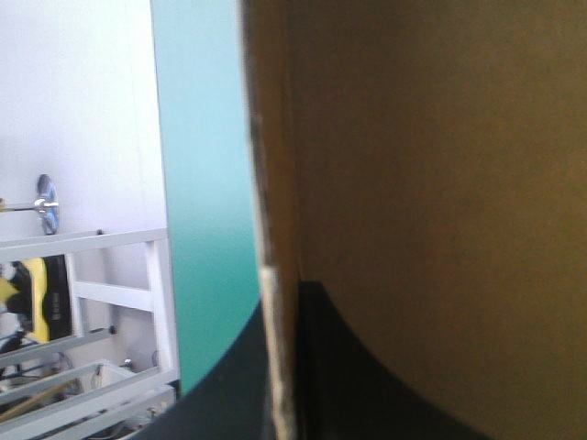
I want to know how far the spot at x=114, y=326 is from the camera. Answer in inches.
82.1 inches
Depth ordering question: the spot at x=183, y=324 in front of the spot at x=311, y=374 relative to the camera?
nope
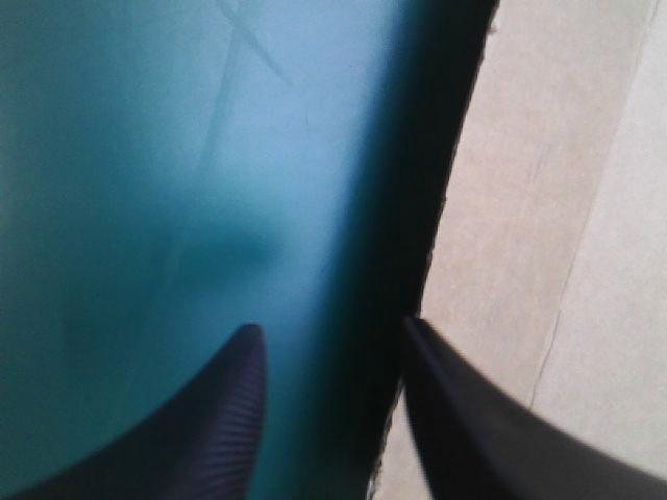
I want to know how far the spot at x=119, y=402 is from the camera. Answer in inches.
6.6 inches
Depth ordering question: the spot at x=538, y=408 in front of the spot at x=137, y=21 relative to the camera?
nope
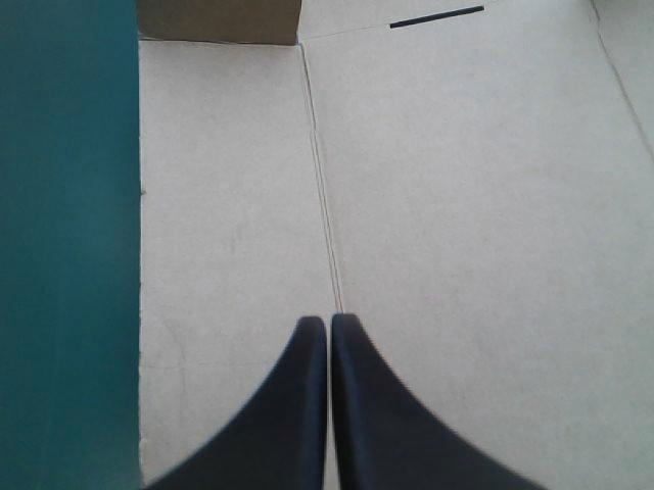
I want to know how far the spot at x=576, y=159 is from the camera. Answer in inches.
11.2 inches
Depth ordering question: the spot at x=30, y=267 in front of the spot at x=560, y=349 relative to the camera?
nope
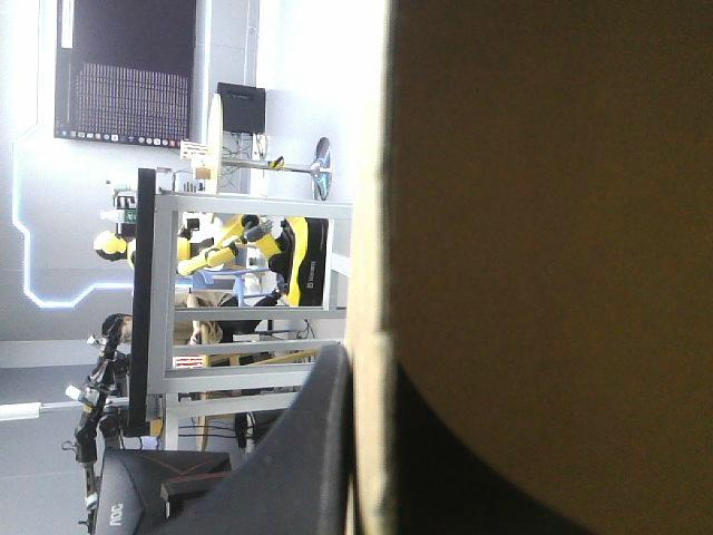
I want to know how far the spot at x=28, y=153 is from the camera. Answer in inches.
153.9 inches
Depth ordering question: the spot at x=91, y=110 in front of the spot at x=304, y=443 relative to the camera?
nope
